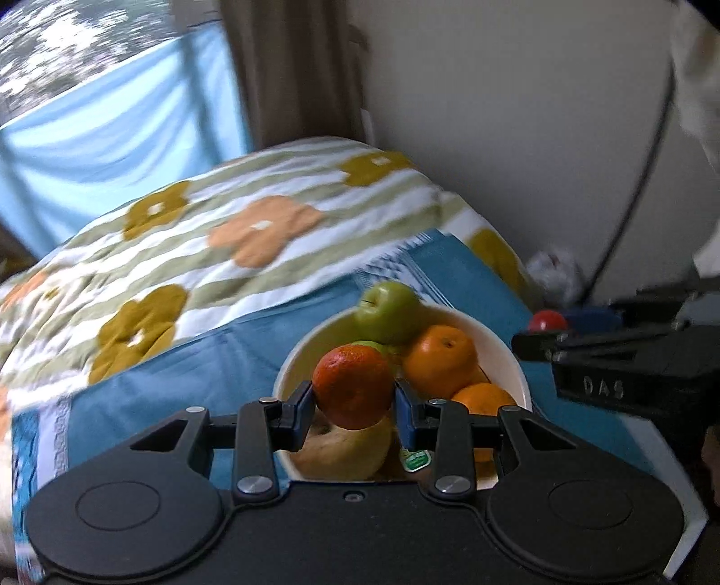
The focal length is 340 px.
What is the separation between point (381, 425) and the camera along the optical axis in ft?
0.66

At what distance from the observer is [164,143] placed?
114.0cm

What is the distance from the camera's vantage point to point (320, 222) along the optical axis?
79.2 cm

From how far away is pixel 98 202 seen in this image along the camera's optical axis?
1.11m

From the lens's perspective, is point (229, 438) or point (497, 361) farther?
point (497, 361)

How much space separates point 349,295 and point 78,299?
839 millimetres

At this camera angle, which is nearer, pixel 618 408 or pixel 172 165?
pixel 618 408

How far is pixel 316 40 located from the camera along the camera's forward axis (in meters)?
1.00

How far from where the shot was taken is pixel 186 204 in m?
0.92

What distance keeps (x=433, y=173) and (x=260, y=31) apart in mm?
858

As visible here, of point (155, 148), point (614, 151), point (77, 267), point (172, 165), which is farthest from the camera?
point (172, 165)

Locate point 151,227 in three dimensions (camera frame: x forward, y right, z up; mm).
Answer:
(875, -625, 263)

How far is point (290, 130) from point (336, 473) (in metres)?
1.39

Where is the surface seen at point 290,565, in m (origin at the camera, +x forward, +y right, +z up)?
(0.041, -0.010, -0.040)

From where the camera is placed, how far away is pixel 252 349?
0.32 metres

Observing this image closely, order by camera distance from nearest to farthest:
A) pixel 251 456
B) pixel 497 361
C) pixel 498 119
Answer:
pixel 251 456
pixel 497 361
pixel 498 119

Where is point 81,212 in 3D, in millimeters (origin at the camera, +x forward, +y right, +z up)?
(1086, -1226, 448)

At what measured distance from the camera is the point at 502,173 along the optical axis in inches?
31.96

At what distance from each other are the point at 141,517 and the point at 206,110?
61.15 inches

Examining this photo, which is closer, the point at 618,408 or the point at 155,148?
the point at 618,408

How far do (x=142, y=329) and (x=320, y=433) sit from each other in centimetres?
59.8

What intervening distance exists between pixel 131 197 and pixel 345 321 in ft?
4.69

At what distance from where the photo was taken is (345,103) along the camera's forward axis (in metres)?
1.23
